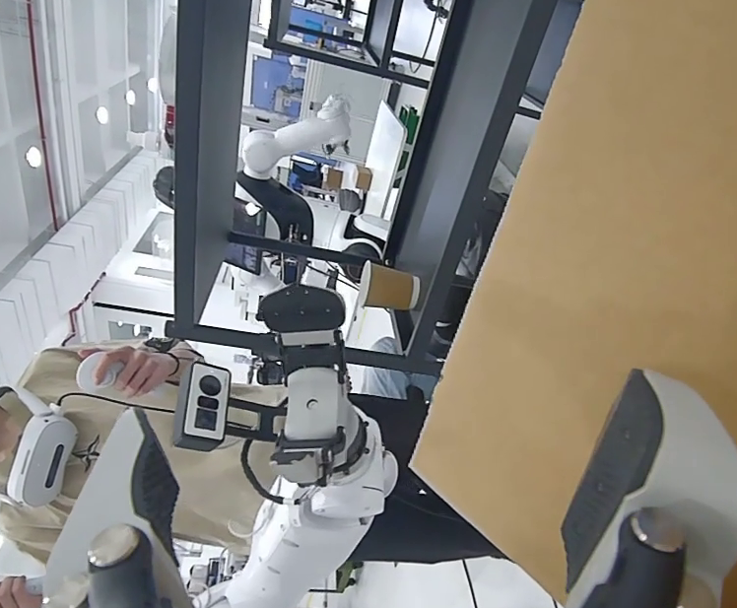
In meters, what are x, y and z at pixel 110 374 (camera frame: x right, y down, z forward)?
(-0.434, 0.126, 0.800)

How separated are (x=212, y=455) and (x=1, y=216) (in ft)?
15.897

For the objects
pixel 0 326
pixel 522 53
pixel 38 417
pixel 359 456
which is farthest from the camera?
pixel 0 326

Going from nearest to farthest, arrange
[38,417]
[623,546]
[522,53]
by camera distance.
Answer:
[623,546] → [522,53] → [38,417]

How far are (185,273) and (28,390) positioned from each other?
47.1 centimetres

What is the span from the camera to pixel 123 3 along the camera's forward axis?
485.2 cm

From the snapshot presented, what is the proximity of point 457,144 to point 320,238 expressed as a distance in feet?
3.244

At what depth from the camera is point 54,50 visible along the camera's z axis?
4.291 metres

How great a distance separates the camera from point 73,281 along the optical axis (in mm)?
4677

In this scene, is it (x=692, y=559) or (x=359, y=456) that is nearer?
(x=692, y=559)

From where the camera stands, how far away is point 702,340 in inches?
5.55

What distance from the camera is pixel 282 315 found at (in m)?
0.338

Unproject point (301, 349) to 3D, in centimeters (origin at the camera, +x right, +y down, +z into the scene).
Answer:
(-5.1, 3.9, 35.4)

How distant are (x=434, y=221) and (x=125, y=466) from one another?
65.4 centimetres

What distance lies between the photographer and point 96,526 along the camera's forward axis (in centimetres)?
8.4

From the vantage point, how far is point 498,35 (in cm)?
59.0

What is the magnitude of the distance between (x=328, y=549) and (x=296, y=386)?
23.5 centimetres

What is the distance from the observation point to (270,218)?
152.7cm

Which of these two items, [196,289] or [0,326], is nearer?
[196,289]

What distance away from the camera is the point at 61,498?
76.8 centimetres

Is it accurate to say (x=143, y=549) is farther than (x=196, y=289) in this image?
No

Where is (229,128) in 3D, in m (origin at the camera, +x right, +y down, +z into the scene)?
(-0.201, -0.240, 0.706)

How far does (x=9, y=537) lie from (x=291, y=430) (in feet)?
2.539
